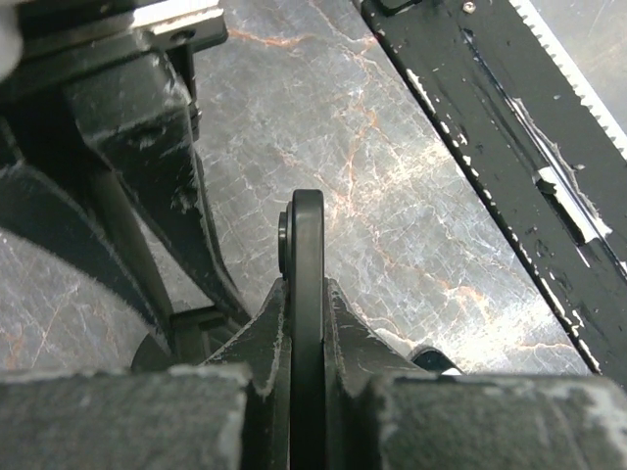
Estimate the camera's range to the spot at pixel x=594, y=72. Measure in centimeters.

35.7 cm

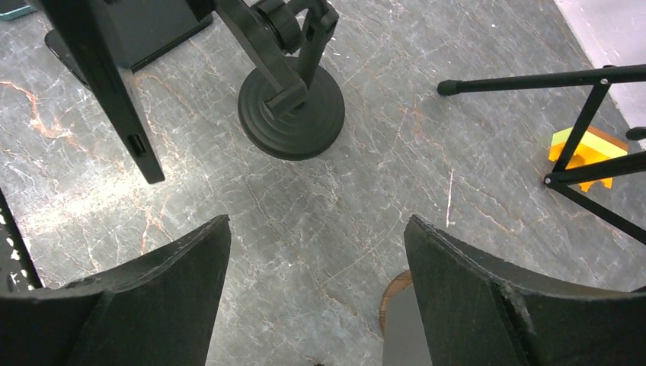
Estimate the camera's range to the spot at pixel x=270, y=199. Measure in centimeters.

33.2 cm

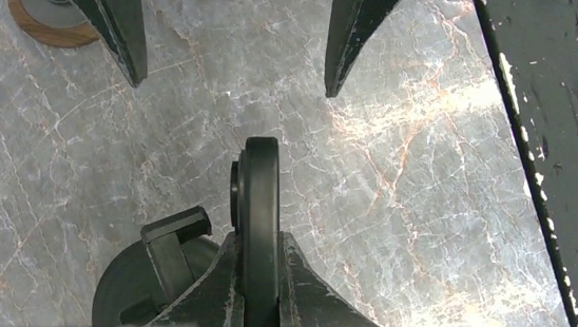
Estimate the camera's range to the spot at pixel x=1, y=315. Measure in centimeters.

31.7 cm

